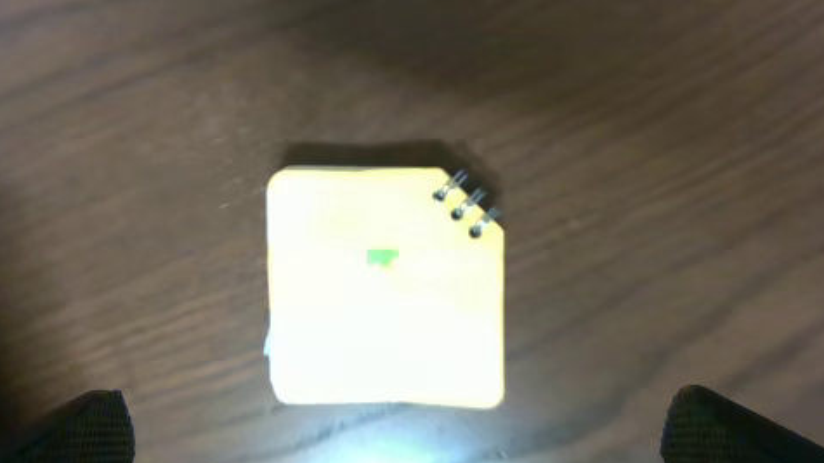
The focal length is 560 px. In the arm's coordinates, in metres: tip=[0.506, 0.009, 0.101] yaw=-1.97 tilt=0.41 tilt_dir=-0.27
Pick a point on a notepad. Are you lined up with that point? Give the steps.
Notepad: at (385, 240)
Where the gripper would land: (410, 325)
Gap right in the picture ≈ -0.009 m
Gap up in the picture ≈ 0.028 m
Picture right, in the arm's axes = (cos(yaw), sin(yaw)) = (cos(-1.97), sin(-1.97)) = (-0.389, -0.921)
Picture up, in the arm's axes = (-sin(yaw), cos(yaw)) = (0.921, -0.389)
Move = gap right * picture right + gap up * picture up = -0.009 * (-0.389, -0.921) + 0.028 * (0.921, -0.389) = (0.029, -0.003) m
Target = tip + move = (0.506, 0.009) + (0.029, -0.003) = (0.535, 0.006) m
Length of the move = sqrt(0.029^2 + (-0.003)^2) = 0.029 m
Lined up (within 0.02 m)? 0.029 >= 0.02, so no
